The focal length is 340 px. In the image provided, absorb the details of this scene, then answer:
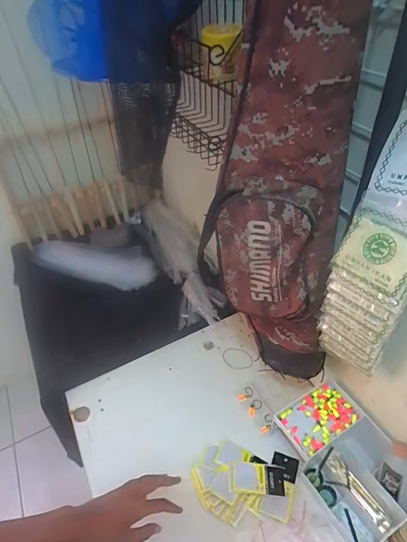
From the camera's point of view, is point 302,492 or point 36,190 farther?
point 36,190

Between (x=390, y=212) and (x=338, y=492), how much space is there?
0.498 meters

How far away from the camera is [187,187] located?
46.13 inches

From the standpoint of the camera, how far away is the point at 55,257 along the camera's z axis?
1.074 m

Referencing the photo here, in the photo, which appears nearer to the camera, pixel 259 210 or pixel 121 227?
pixel 259 210

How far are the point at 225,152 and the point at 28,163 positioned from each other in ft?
2.453

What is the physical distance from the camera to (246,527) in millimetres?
571

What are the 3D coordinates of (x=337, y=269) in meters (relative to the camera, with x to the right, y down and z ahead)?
(0.183, -0.002, 0.461)

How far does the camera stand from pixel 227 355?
2.689 ft

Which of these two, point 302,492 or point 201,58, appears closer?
point 201,58

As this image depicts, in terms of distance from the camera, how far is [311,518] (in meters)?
0.581

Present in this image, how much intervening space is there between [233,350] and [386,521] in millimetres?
417

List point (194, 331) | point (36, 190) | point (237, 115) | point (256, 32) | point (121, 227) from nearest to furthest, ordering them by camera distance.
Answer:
point (256, 32), point (237, 115), point (194, 331), point (36, 190), point (121, 227)

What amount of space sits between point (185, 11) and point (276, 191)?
391mm

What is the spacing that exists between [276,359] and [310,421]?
0.124 meters

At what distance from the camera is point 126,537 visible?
0.488 meters

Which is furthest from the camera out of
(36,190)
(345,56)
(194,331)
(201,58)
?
(36,190)

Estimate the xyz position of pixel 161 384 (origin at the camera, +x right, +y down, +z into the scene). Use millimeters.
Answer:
(-98, 263, 782)

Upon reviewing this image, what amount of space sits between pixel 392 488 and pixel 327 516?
0.119 metres

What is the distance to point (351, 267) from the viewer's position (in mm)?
443

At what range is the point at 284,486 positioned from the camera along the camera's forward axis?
62.3 centimetres

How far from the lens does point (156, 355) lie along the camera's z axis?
32.50 inches

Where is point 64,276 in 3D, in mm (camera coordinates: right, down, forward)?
(-425, 15, 1037)
